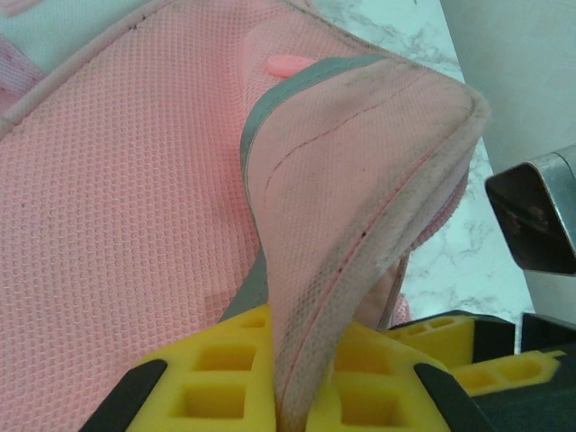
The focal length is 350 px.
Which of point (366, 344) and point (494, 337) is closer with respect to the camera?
point (366, 344)

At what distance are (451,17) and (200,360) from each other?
0.588 m

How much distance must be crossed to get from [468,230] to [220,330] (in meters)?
0.411

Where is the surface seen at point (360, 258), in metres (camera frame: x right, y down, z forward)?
(0.012, 0.007, 0.059)

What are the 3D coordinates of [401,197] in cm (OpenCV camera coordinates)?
(2.0, -0.3, 6.2)

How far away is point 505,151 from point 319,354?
20.76 inches

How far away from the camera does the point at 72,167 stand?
0.137 m

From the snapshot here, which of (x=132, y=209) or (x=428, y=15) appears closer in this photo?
(x=132, y=209)

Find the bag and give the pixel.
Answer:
[359, 180]

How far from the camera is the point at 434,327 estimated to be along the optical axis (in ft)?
0.488

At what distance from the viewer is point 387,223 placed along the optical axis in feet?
0.197

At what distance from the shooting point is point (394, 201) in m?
0.061

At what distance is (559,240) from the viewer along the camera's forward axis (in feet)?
0.396

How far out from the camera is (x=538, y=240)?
0.131 meters

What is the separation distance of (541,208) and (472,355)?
0.208 ft

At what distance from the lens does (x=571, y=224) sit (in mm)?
114

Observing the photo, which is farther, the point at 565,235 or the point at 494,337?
the point at 494,337

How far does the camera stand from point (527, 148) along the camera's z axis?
0.457m
